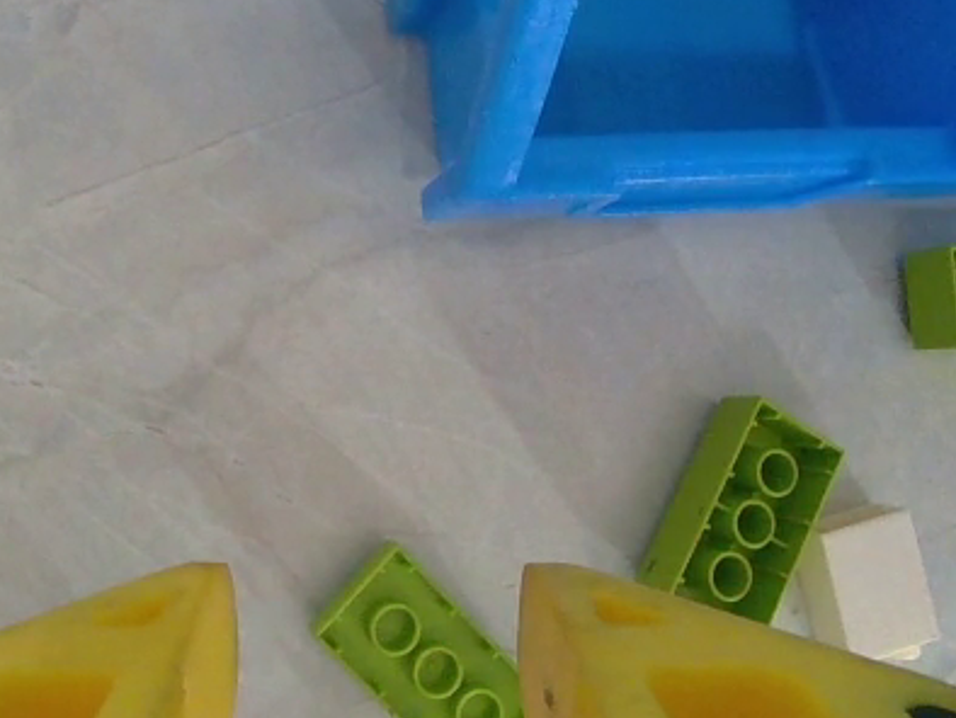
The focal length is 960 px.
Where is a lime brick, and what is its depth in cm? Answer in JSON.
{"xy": [425, 639], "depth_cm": 24.8}
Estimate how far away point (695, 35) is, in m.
0.30
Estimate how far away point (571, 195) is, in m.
0.23
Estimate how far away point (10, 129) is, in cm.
25.2
